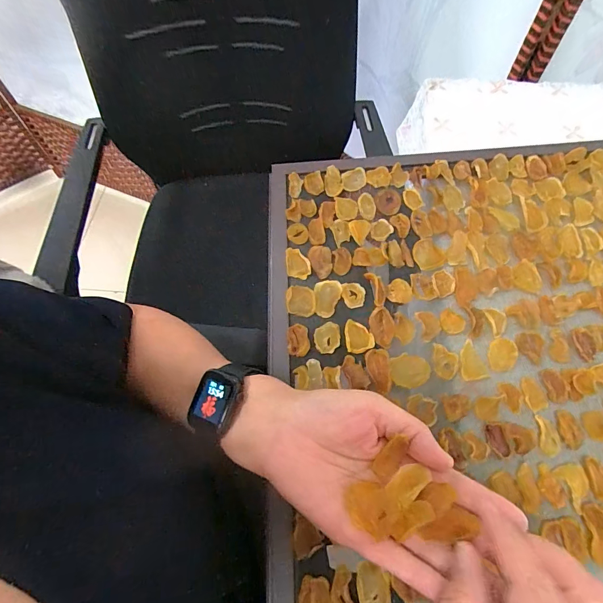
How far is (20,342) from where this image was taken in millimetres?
289

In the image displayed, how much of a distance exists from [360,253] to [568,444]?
9.67 inches

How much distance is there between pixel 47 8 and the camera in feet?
2.605

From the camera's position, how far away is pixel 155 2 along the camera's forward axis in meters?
0.630

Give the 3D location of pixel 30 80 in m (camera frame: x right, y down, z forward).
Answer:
(-0.735, -0.601, 1.044)

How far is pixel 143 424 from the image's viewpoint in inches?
12.97

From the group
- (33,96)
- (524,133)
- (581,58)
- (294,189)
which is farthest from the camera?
(33,96)

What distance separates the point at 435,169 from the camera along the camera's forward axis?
17.38 inches

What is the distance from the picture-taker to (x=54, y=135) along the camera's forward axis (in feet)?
4.021

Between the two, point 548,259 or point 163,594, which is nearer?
point 163,594

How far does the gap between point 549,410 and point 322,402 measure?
216mm

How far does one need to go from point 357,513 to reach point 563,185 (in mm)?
406

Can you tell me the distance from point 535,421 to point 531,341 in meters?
0.070

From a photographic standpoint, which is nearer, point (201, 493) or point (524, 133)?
point (201, 493)

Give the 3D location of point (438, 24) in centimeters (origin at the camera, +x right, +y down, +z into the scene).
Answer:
(25.4, -51.6, 71.6)

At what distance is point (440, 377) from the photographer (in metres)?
0.343

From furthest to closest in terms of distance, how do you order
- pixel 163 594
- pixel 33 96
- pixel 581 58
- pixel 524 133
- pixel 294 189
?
pixel 33 96 → pixel 581 58 → pixel 524 133 → pixel 294 189 → pixel 163 594

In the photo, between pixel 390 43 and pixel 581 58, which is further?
pixel 390 43

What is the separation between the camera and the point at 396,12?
72.0 centimetres

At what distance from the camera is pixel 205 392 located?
0.901ft

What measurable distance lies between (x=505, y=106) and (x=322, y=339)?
1.404ft

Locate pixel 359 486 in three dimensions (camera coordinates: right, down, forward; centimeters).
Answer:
(3.6, 11.5, 23.9)

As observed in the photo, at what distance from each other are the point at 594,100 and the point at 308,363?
0.550 metres
